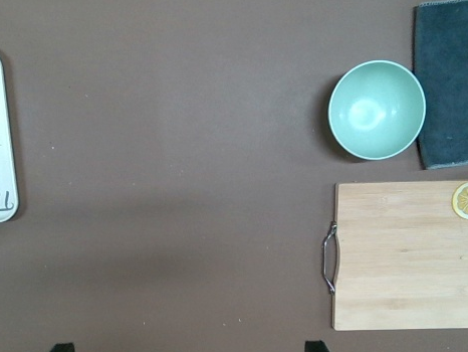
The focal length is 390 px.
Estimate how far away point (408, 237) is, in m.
0.60
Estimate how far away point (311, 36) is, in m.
0.57
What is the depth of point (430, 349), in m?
0.63
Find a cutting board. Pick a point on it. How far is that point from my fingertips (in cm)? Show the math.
Where the fingertips would meet: pixel (191, 348), depth ≈ 16.4 cm
Cutting board: pixel (412, 270), depth ≈ 60.6 cm
Ahead = object depth - fingertip depth = 60.6 - 16.4 = 44.2 cm
Right of the fingertips ≈ 31.6 cm
Down from the fingertips ≈ 3.9 cm
Distance = √(ahead² + right² + down²) = √(44.2² + 31.6² + 3.9²) = 54.5 cm
